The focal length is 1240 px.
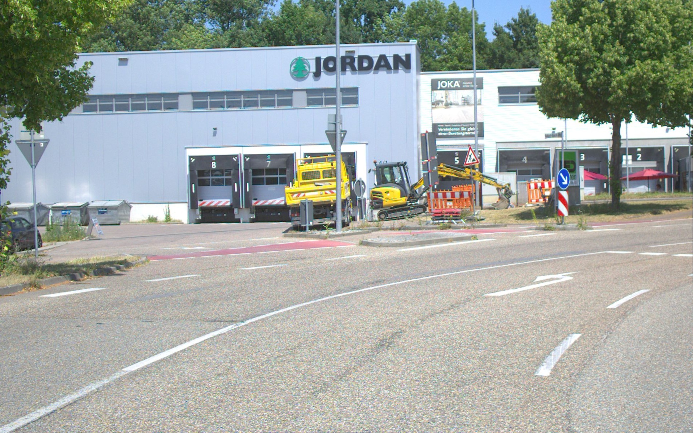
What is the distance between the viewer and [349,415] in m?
8.28

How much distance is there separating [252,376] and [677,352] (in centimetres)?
404

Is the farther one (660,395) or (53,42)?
(53,42)

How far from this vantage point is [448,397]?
8982 millimetres

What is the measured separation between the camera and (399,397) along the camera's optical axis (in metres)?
9.01

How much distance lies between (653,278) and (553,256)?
509 cm

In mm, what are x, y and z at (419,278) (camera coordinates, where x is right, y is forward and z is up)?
(1238, 20304, -1077)

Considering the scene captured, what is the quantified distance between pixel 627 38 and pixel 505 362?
1375 inches

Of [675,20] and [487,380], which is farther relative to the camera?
[675,20]

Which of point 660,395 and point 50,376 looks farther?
point 50,376

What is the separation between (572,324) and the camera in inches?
538

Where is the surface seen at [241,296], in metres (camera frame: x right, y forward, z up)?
(-1.43, 17.25, -1.17)

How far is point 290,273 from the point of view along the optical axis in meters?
21.5

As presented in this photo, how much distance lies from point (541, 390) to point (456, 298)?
7.61 meters

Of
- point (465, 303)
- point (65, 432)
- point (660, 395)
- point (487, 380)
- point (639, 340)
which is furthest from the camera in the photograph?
point (465, 303)

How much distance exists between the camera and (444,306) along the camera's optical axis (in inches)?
623

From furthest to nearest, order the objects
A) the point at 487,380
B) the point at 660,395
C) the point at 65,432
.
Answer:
1. the point at 487,380
2. the point at 660,395
3. the point at 65,432

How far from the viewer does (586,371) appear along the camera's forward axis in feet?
33.6

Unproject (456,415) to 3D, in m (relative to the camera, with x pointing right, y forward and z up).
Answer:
(0.75, 8.27, -1.35)

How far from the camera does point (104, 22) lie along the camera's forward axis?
64.9 ft

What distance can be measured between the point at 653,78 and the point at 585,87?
230 centimetres

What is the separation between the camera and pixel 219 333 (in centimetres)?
1312

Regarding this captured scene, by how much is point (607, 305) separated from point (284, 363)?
6.41 meters
